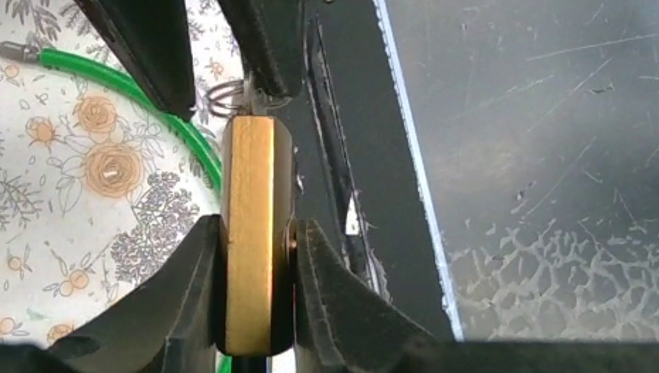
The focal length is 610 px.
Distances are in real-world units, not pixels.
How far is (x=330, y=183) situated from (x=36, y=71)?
231 millimetres

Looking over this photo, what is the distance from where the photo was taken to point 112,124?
41.9 centimetres

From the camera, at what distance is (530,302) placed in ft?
1.723

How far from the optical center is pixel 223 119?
452 millimetres

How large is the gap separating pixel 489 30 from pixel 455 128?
0.106 meters

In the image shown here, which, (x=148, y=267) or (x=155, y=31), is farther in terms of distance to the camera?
(x=148, y=267)

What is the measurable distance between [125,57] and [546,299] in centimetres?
46.9

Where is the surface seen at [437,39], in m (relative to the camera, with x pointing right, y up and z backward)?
(0.093, 0.130, -0.539)

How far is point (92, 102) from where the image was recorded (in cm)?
41.6

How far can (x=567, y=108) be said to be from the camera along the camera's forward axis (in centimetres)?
58.1

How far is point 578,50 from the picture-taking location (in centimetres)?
60.1

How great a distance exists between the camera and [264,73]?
0.444 feet

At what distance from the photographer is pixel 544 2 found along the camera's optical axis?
1.956 feet

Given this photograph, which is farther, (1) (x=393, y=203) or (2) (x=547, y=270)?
(2) (x=547, y=270)

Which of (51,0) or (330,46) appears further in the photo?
(330,46)

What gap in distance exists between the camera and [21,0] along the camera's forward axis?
409mm

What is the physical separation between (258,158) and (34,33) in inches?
14.49

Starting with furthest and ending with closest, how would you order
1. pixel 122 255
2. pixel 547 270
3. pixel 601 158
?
pixel 601 158 → pixel 547 270 → pixel 122 255

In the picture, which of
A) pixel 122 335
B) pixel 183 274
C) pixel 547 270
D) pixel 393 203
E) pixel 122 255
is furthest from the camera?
pixel 547 270

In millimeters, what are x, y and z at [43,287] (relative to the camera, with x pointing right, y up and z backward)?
(-187, -66, -384)

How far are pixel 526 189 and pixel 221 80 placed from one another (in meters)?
0.279

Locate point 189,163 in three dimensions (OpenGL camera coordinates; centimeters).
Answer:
(-10.3, 1.7, -43.6)

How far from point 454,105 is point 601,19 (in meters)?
0.210
